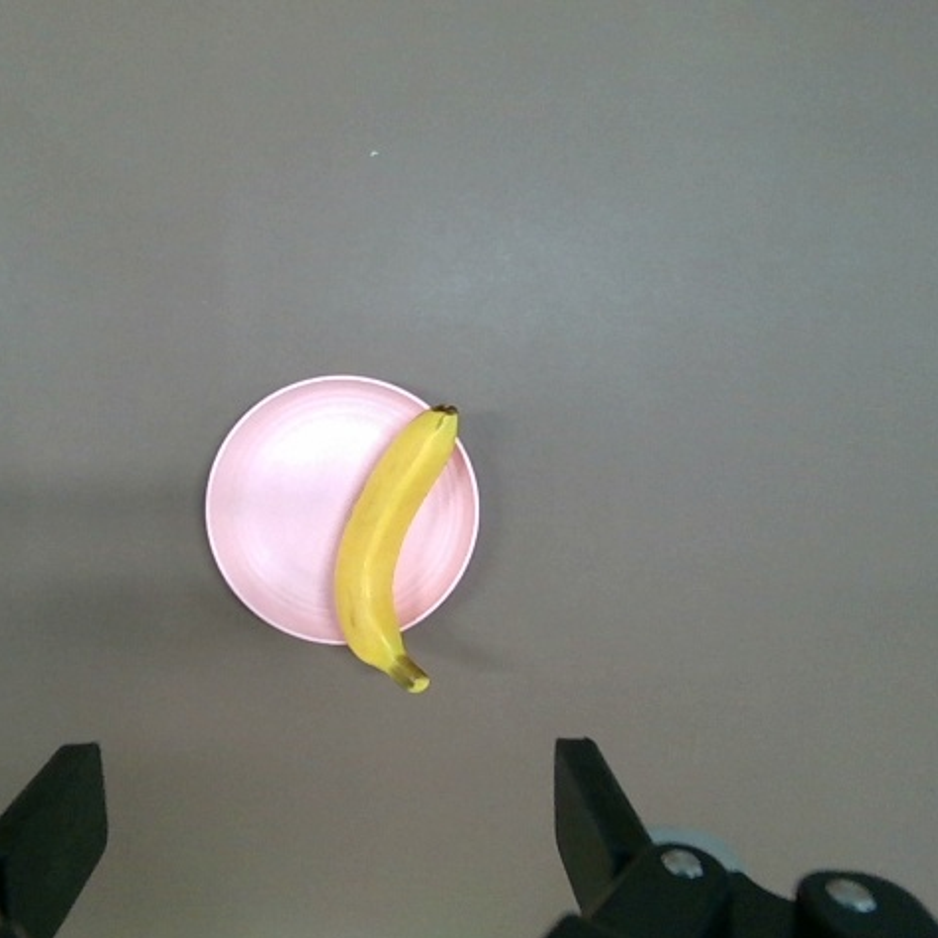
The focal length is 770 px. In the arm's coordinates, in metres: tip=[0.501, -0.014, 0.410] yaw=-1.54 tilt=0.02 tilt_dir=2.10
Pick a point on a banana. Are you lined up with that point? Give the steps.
Banana: pixel (400, 483)
Where the gripper would land: (368, 497)
Gap right in the image ≈ 0.022 m
Gap up in the image ≈ 0.011 m
Image right, in the arm's axes = (cos(yaw), sin(yaw)) = (cos(-1.54), sin(-1.54)) = (0.031, -1.000)
Image up, in the arm's axes = (-sin(yaw), cos(yaw)) = (1.000, 0.031)
Move = gap right × image right + gap up × image up = 0.022 × (0.031, -1.000) + 0.011 × (1.000, 0.031) = (0.012, -0.022) m
New position = tip + move = (0.501, -0.014) + (0.012, -0.022) = (0.513, -0.036) m
Distance to move = √(0.012² + (-0.022)²) = 0.025 m
Lined up (within 0.02 m)? 0.025 ≥ 0.02, so no
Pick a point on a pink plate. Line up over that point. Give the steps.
Pink plate: pixel (293, 464)
Where the gripper would land: (368, 497)
Gap right in the image ≈ -0.055 m
Gap up in the image ≈ 0.021 m
Image right, in the arm's axes = (cos(yaw), sin(yaw)) = (cos(-1.54), sin(-1.54)) = (0.031, -1.000)
Image up, in the arm's axes = (-sin(yaw), cos(yaw)) = (1.000, 0.031)
Move = gap right × image right + gap up × image up = -0.055 × (0.031, -1.000) + 0.021 × (1.000, 0.031) = (0.019, 0.056) m
New position = tip + move = (0.501, -0.014) + (0.019, 0.056) = (0.520, 0.042) m
Distance to move = √(0.019² + 0.056²) = 0.059 m
Lined up already (within 0.02 m)? 0.059 ≥ 0.02, so no
